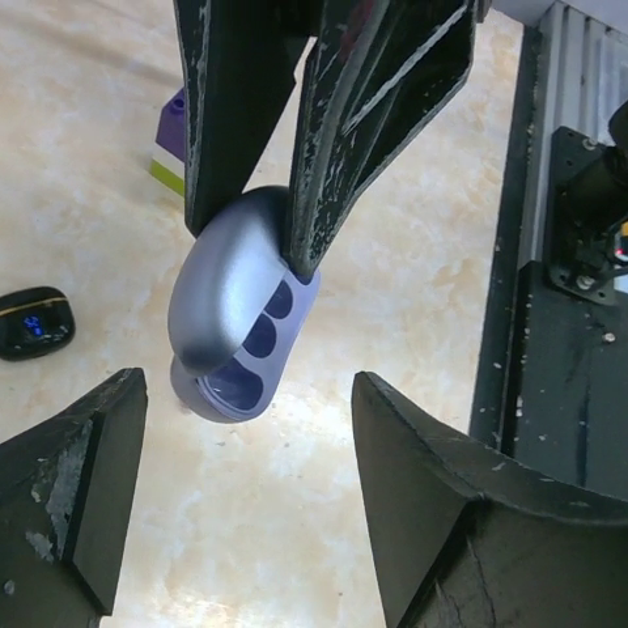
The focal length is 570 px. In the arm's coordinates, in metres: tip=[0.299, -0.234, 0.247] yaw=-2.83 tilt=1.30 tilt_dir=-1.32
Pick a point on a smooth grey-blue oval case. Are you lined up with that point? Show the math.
Smooth grey-blue oval case: at (241, 301)
Where the gripper would land if lowered straight down: (244, 387)
Gap right in the picture: about -0.006 m
Gap up in the picture: about 0.015 m
Picture right, in the arm's axes = (cos(yaw), sin(yaw)) = (cos(-2.83), sin(-2.83)) = (-0.952, -0.307)
Picture up, in the arm's axes = (-sin(yaw), cos(yaw)) = (0.307, -0.952)
Move = gap right * picture right + gap up * picture up = -0.006 * (-0.952, -0.307) + 0.015 * (0.307, -0.952) = (0.010, -0.012) m
Target = tip + move = (0.299, -0.234) + (0.010, -0.012) = (0.309, -0.246) m
Distance to move = sqrt(0.010^2 + (-0.012)^2) = 0.016 m
Lined up (within 0.02 m)? 0.016 < 0.02, so yes
